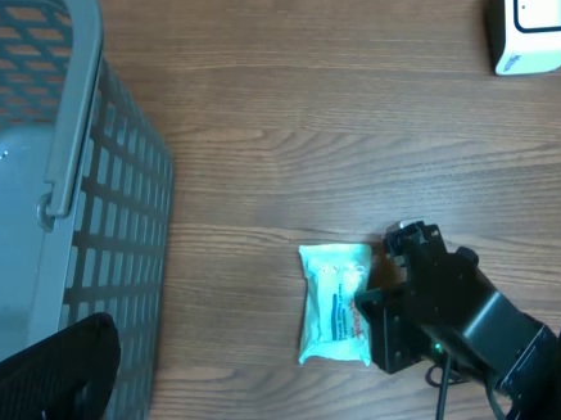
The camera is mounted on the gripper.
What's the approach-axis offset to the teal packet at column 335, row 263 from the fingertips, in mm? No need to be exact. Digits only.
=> 324
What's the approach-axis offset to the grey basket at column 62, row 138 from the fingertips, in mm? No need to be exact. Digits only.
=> 146
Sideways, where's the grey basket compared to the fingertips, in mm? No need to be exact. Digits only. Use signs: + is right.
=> -148
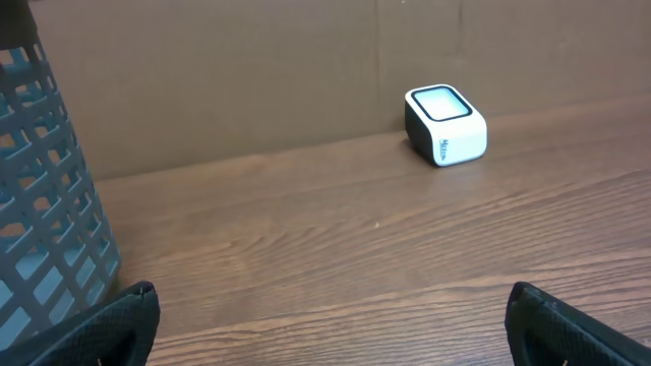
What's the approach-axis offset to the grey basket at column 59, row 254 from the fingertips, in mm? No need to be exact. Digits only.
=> 121
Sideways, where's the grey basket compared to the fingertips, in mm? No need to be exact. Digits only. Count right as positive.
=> -196
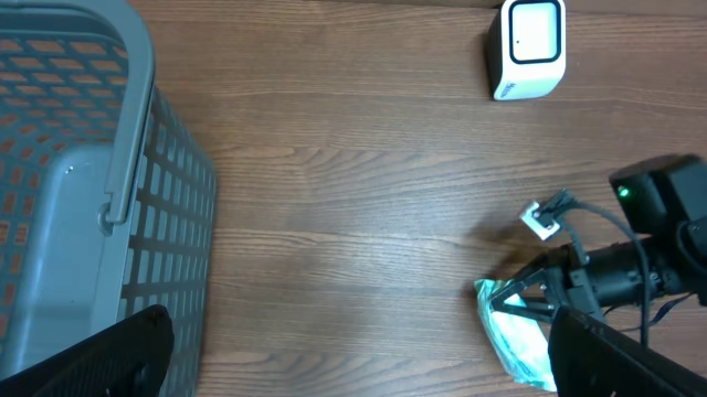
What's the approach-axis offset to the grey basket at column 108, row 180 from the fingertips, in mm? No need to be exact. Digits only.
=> 133
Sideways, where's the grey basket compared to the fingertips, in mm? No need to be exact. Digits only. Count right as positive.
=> -154
